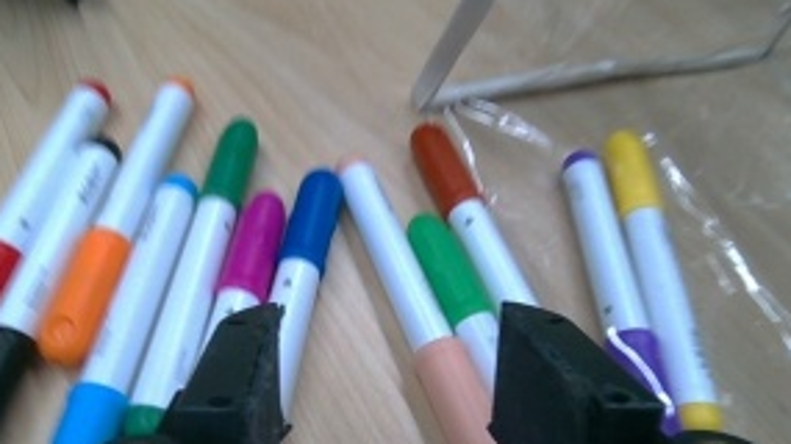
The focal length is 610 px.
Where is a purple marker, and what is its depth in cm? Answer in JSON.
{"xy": [245, 273], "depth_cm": 19.7}
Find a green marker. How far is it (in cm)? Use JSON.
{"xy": [448, 265], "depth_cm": 20.6}
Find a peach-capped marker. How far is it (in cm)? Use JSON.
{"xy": [448, 373], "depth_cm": 18.2}
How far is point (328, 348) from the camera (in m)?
0.203
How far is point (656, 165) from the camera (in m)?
0.265
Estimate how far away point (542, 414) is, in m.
0.084
